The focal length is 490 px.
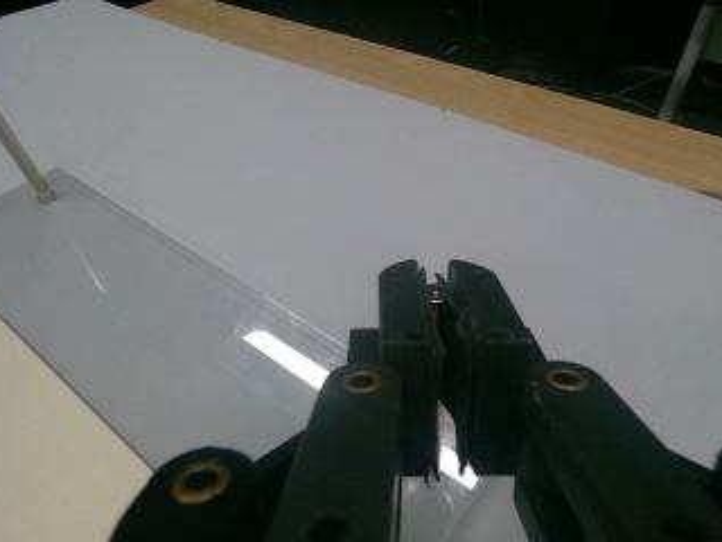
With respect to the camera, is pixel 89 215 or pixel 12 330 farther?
pixel 89 215

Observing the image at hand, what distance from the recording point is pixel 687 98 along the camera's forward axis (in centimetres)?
160.5

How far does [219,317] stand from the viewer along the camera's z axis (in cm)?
18.4

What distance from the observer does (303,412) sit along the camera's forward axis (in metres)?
0.155

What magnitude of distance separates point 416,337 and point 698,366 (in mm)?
132

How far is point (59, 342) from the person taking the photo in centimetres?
18.1

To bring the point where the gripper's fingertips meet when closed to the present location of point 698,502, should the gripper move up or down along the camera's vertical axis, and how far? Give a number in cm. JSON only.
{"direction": "down", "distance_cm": 1.7}

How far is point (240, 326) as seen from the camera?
0.181 m

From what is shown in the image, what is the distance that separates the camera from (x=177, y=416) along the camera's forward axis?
0.157 metres

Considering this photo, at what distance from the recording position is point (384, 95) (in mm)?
301

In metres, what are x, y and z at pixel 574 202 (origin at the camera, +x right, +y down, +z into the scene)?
(0.098, -0.032, 0.220)

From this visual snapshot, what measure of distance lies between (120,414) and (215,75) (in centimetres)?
24.8

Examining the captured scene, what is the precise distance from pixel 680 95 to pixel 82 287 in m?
1.599

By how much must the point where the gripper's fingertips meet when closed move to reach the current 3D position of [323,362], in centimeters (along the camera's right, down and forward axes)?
(-2.8, 2.5, 5.6)

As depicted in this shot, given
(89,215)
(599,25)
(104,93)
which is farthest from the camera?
(599,25)

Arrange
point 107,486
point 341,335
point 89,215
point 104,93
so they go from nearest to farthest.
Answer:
point 107,486 < point 341,335 < point 89,215 < point 104,93

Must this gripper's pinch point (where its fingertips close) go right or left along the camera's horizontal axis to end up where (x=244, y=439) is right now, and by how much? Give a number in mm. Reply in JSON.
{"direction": "left", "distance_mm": 50}

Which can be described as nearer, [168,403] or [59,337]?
[168,403]

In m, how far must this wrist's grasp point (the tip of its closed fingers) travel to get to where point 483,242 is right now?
0.102

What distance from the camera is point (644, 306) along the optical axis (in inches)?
6.93

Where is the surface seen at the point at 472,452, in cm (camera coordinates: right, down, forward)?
(1.8, 3.0, 7.9)

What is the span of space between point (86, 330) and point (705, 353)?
218mm

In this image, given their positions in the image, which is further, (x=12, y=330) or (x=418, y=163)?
(x=418, y=163)

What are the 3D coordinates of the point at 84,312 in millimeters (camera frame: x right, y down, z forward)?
(-104, 16, 190)

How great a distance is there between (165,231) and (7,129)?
0.247 feet

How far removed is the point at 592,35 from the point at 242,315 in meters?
1.698

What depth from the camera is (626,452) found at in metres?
0.054
